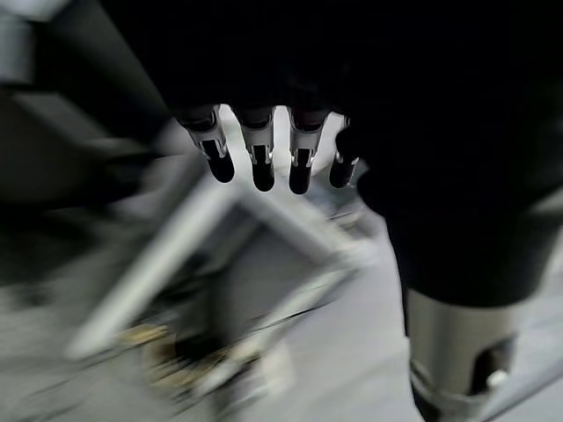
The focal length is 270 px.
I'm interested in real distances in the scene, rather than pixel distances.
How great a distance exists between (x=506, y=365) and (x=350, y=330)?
1.949 feet

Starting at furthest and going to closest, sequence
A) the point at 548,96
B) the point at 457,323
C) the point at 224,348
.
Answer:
the point at 224,348 > the point at 457,323 > the point at 548,96

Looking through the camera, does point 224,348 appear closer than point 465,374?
No

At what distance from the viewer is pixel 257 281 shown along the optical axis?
3.530 ft

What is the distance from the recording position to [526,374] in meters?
0.420

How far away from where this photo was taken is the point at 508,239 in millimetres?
85

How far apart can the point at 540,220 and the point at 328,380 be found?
26.42 inches

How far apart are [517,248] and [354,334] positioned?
63.8cm

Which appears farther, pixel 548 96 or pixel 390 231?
pixel 390 231

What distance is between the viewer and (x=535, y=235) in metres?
0.084

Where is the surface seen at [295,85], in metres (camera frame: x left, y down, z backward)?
(-0.001, -0.029, -0.056)

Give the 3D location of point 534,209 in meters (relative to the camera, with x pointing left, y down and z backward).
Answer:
(-0.069, -0.005, -0.077)

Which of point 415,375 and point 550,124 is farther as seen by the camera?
point 415,375

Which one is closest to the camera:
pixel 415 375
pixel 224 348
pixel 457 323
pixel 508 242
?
pixel 508 242

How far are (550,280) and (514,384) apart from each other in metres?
0.184

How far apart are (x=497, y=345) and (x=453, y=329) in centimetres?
1.9

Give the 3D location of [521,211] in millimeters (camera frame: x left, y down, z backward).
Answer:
(-66, -5, -78)

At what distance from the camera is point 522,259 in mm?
90

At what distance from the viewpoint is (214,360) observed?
32.44 inches

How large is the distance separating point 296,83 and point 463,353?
132 mm

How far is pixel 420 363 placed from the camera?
5.57 inches

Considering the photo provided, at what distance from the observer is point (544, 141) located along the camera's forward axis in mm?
65

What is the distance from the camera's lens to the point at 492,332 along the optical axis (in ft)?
0.368
